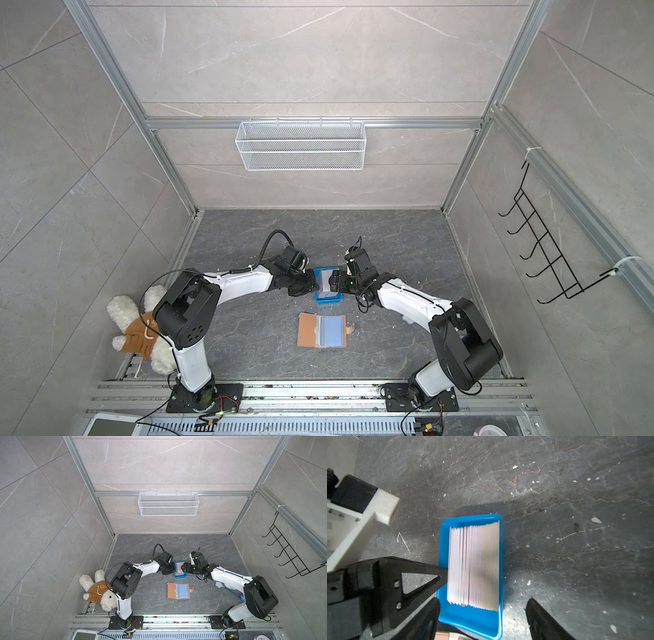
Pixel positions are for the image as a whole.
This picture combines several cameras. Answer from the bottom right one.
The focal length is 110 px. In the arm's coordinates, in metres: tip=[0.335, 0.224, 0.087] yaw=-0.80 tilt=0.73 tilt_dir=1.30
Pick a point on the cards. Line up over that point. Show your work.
Cards: at (473, 566)
Where the gripper would land: (495, 594)
Offset right in the image ≈ -0.024 m
Offset up in the image ≈ 0.026 m
Image right, in the arm's axes = (cos(yaw), sin(yaw)) = (cos(-0.80), sin(-0.80)) = (0.697, -0.717)
Image up, in the arm's axes = (-sin(yaw), cos(yaw)) = (0.717, 0.697)
Move = offset right × image right + offset up × image up = -0.024 × (0.697, -0.717) + 0.026 × (0.717, 0.697) = (0.002, 0.035) m
Target = tip + move = (0.335, 0.224) + (0.002, 0.035) = (0.337, 0.259) m
Distance to move = √(0.002² + 0.035²) = 0.035 m
Lined up before the move (within 0.02 m)? 0.035 ≥ 0.02, so no
